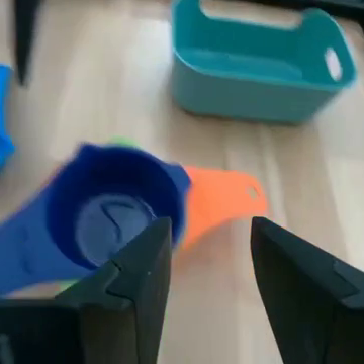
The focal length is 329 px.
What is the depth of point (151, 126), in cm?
28.1
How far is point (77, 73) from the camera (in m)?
0.30
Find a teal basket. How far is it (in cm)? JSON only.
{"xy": [258, 62], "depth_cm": 34.1}
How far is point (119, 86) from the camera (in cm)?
29.8
